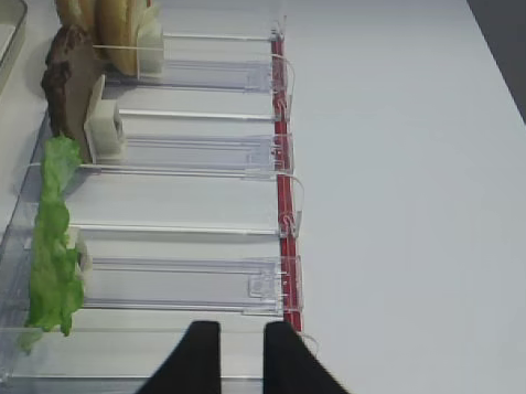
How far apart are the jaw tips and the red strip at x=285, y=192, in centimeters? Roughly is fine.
The Euclidean distance from the gripper fingertips to the red strip at x=285, y=192 is 27 cm.
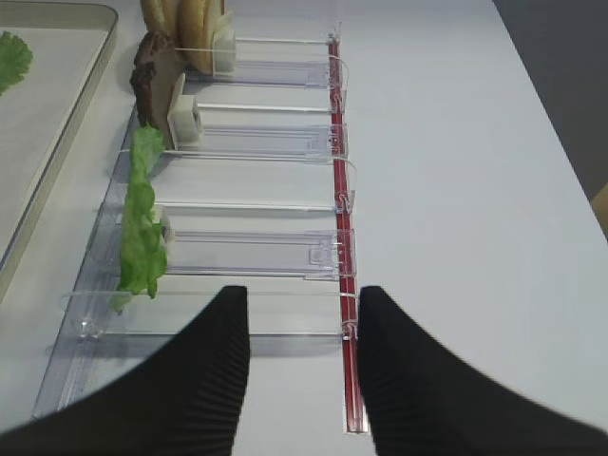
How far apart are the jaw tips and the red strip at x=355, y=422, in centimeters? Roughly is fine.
The Euclidean distance from the gripper fingertips to the red strip at x=355, y=422 is 18 cm.
